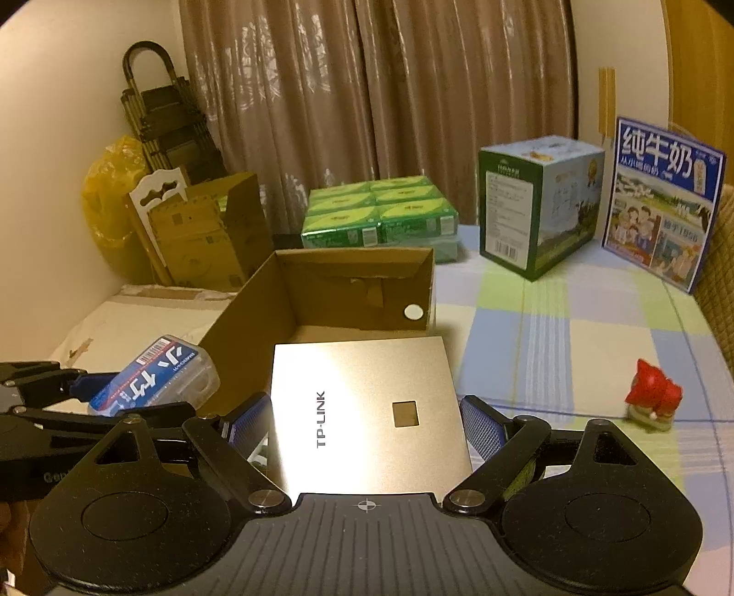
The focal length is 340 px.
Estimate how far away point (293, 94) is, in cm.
136.8
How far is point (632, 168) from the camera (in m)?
0.441
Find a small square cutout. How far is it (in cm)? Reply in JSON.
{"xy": [403, 411], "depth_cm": 13.5}
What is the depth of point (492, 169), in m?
0.485
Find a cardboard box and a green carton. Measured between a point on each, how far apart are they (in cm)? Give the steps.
Cardboard box: pixel (541, 187), depth ≈ 42.6 cm
Green carton: pixel (353, 226), depth ≈ 54.7 cm
Offset in the image plane ≈ 27.9 cm
Depth offset = 54.7 - 42.6 = 12.1 cm
Straight-line distance = √(offset in the image plane² + depth offset²) = √(27.9² + 12.1²) = 30.4 cm
